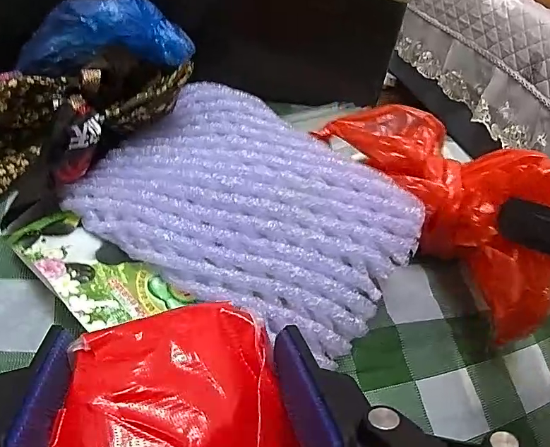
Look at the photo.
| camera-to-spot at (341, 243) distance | 6.2 inches |
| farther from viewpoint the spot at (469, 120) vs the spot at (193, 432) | the spot at (469, 120) |
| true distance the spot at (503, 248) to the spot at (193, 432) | 5.9 inches |
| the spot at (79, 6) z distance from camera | 7.0 inches |
